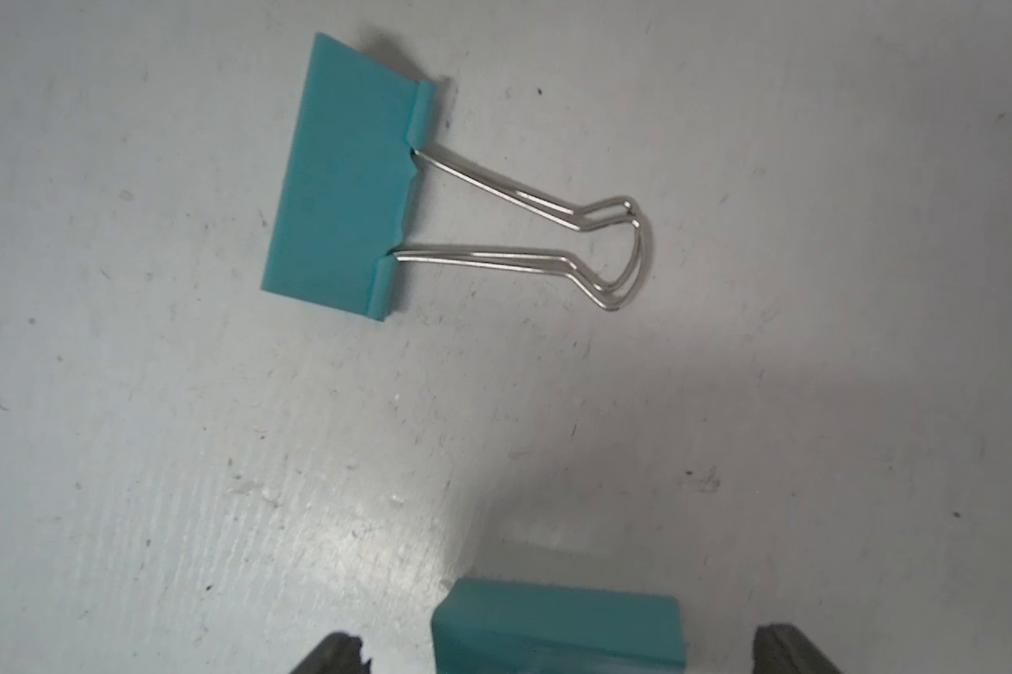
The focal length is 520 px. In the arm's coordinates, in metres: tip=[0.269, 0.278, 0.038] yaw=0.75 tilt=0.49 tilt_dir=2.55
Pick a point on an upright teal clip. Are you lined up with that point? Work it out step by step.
Upright teal clip: pixel (555, 661)
Spot straight below the gripper: (541, 640)
Offset right in the picture ≈ 0.002 m
Offset up in the picture ≈ -0.003 m
Picture right, in the arm's axes = (cos(yaw), sin(yaw)) = (cos(0.75), sin(0.75)) = (0.732, 0.682)
Picture up, in the arm's axes = (-sin(yaw), cos(yaw)) = (-0.682, 0.732)
Move = offset right × picture right + offset up × picture up = 0.002 × (0.732, 0.682) + (-0.003) × (-0.682, 0.732) = (0.004, -0.001) m
Goal = tip + move = (0.269, 0.278) + (0.004, -0.001) = (0.273, 0.277) m
Length of the move = √(0.004² + (-0.001)²) = 0.004 m
Lined up (within 0.02 m)? 0.004 < 0.02, so yes
